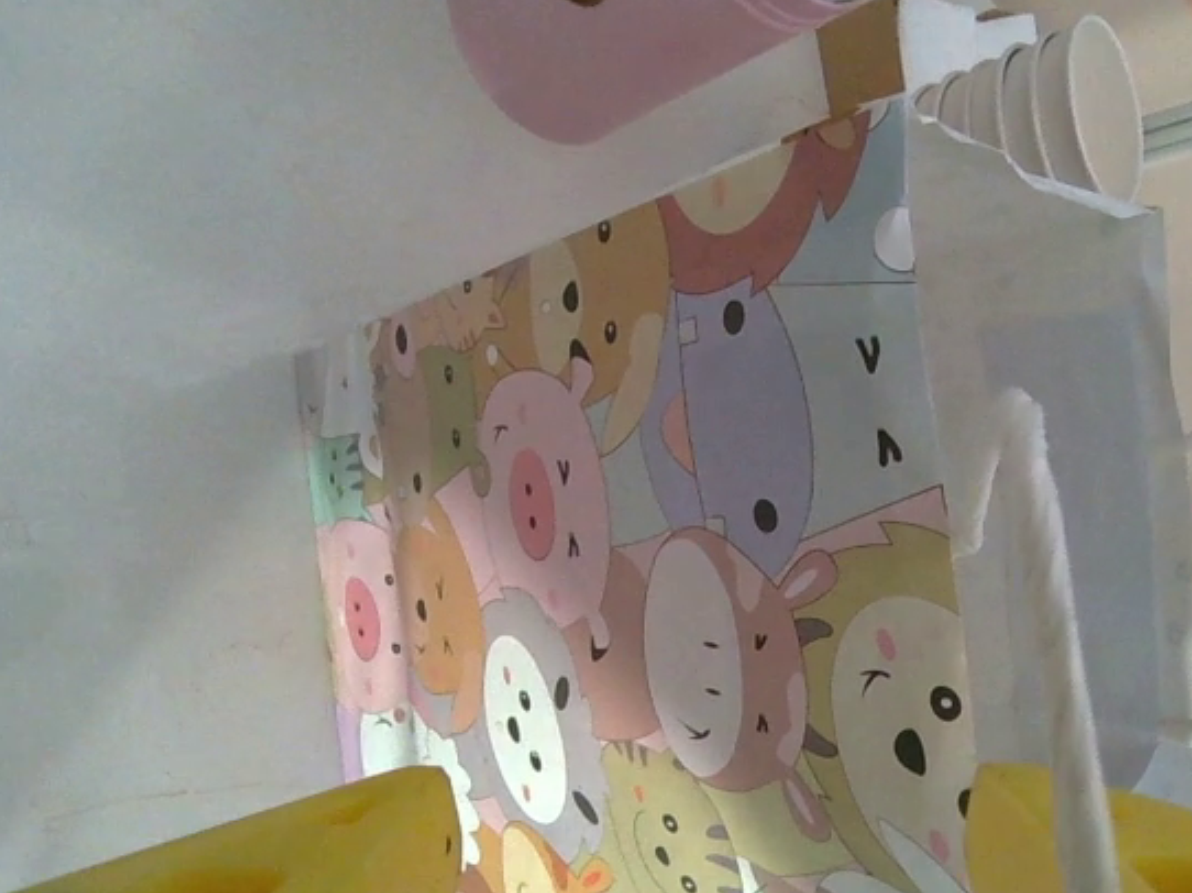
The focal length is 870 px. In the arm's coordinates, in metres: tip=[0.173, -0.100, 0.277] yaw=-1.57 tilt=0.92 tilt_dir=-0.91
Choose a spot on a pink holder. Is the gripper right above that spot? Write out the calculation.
Pink holder: at (577, 45)
Where the gripper would land: (130, 632)
Error right in the picture ≈ 0.133 m
Error up in the picture ≈ 0.225 m
Picture right, in the arm's axes = (cos(yaw), sin(yaw)) = (cos(-1.57), sin(-1.57)) = (0.001, -1.000)
Picture up, in the arm's axes = (-sin(yaw), cos(yaw)) = (1.000, 0.001)
Move = error right * picture right + error up * picture up = 0.133 * (0.001, -1.000) + 0.225 * (1.000, 0.001) = (0.225, -0.133) m
Target = tip + move = (0.173, -0.100) + (0.225, -0.133) = (0.398, -0.233) m
Distance to move = sqrt(0.225^2 + (-0.133)^2) = 0.261 m
Lined up (within 0.02 m)? 0.261 >= 0.02, so no
